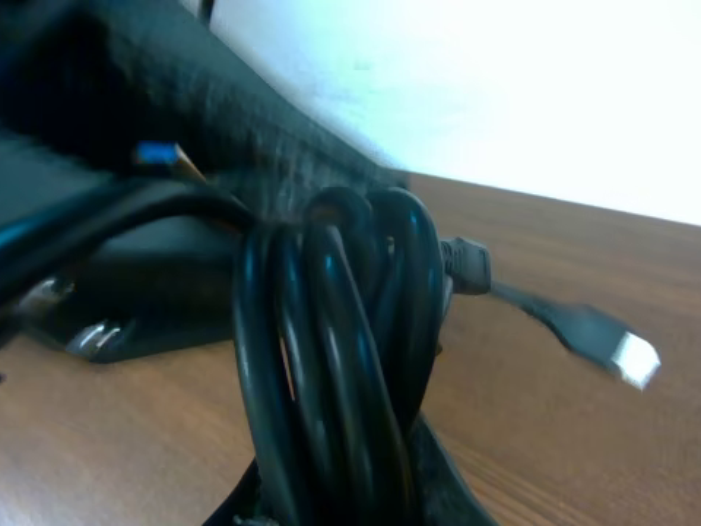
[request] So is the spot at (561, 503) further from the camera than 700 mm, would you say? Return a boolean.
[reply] false
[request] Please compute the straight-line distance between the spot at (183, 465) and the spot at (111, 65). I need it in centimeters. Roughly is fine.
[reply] around 44 cm
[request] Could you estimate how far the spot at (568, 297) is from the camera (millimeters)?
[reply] around 512 mm
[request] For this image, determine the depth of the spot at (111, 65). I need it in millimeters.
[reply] around 105 mm
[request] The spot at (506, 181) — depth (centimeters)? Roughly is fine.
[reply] around 68 cm
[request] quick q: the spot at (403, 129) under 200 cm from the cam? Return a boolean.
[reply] true
